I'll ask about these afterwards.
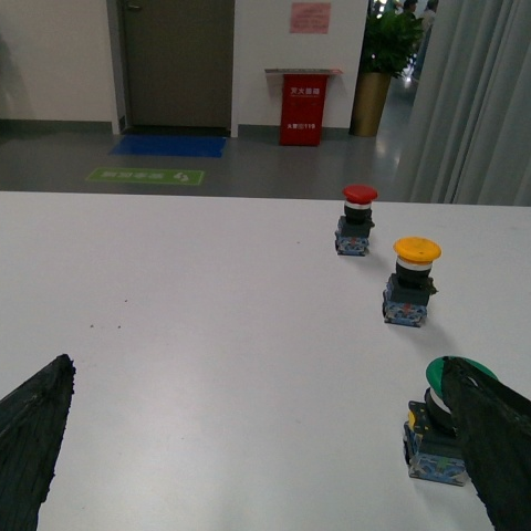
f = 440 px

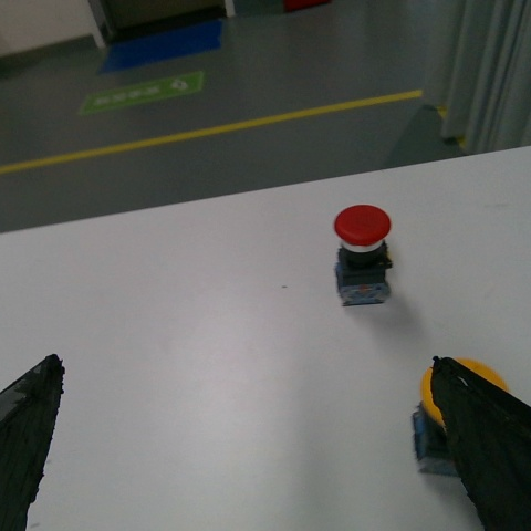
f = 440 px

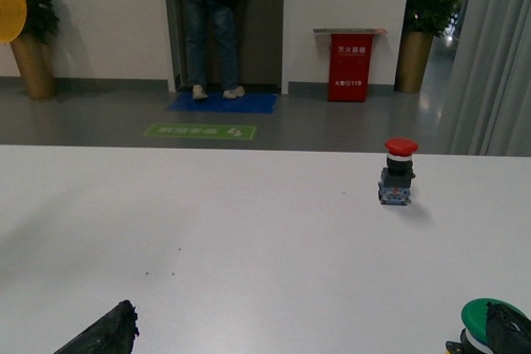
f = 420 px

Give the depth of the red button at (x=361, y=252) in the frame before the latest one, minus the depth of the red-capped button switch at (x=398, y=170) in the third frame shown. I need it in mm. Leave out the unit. -187
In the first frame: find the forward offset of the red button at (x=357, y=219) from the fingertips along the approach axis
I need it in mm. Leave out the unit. 373
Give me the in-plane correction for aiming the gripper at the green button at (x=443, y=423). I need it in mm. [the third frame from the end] right by 118 / down by 124
